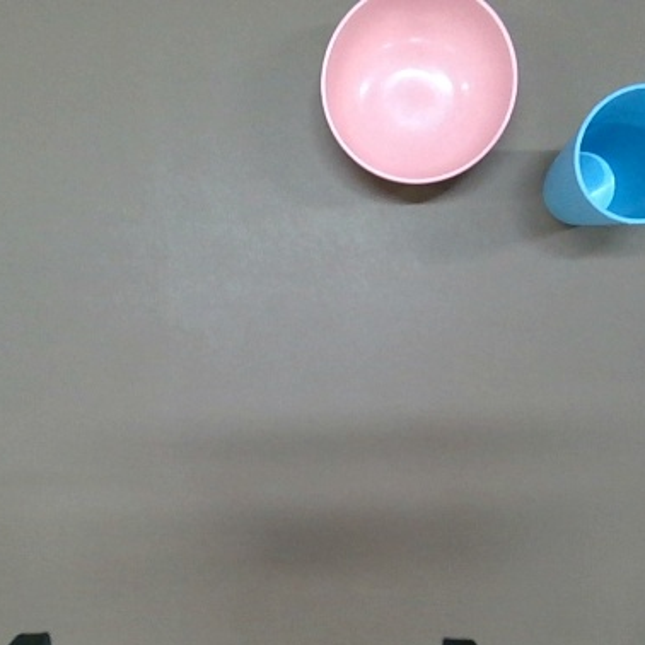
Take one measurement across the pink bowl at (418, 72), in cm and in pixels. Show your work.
True span ≈ 13.6 cm
Edges: (321, 92), (516, 92)
Span in the image = 516 − 321 = 195 px
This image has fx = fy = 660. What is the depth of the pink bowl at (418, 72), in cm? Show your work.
Depth = focal length × true span / span in the image = 660 × 13.6 / 195 = 46.0 cm
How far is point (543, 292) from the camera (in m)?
0.520
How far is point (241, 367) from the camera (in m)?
0.540
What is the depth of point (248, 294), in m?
0.532
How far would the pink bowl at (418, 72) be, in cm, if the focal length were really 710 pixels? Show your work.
Depth = focal length × true span / span in the image = 710 × 13.6 / 195 = 49.5 cm
